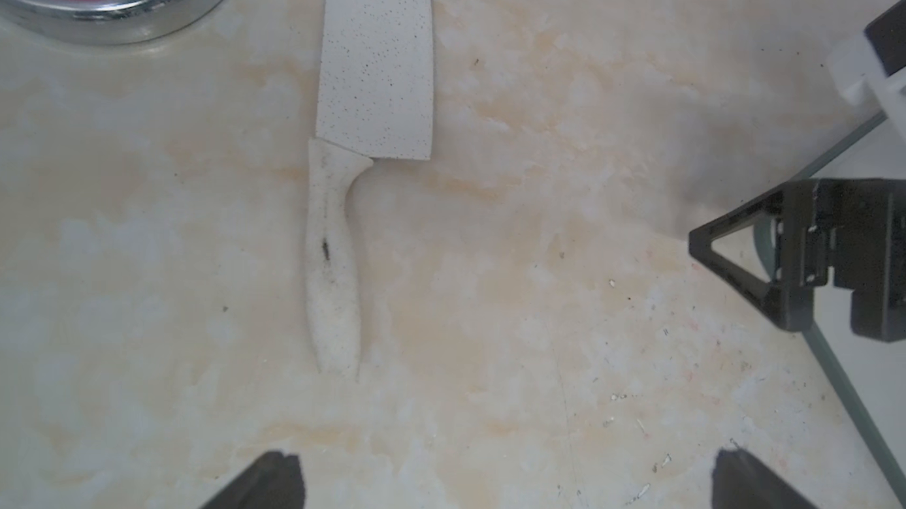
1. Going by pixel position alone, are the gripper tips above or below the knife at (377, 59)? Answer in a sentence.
In the image, the gripper tips are below the knife at (377, 59).
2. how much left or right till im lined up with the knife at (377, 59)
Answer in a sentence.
The lateral move that lines the hand up with the knife at (377, 59) is 6 cm to the left.
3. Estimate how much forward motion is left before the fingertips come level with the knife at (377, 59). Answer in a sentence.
Only counting the approach direction, the knife at (377, 59) is forward of the fingertip plane by 21 cm.
